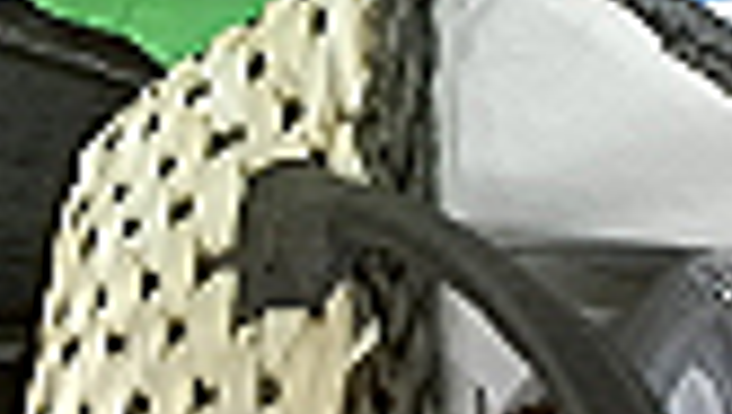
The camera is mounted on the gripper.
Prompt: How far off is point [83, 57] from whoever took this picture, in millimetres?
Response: 825

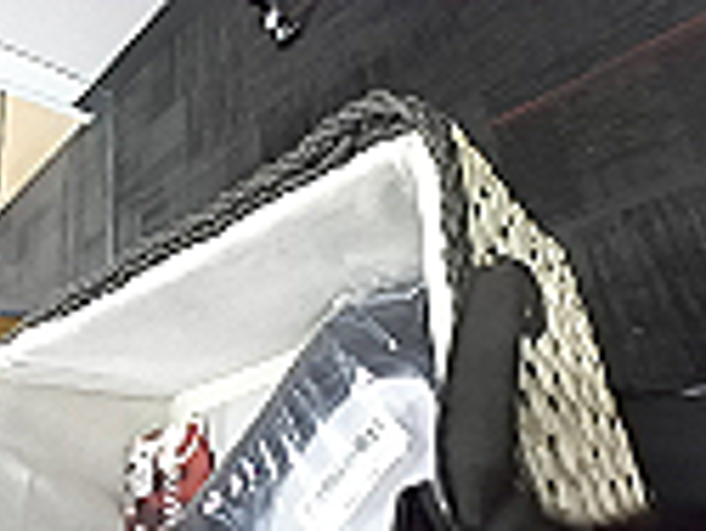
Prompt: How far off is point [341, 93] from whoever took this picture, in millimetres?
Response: 1196

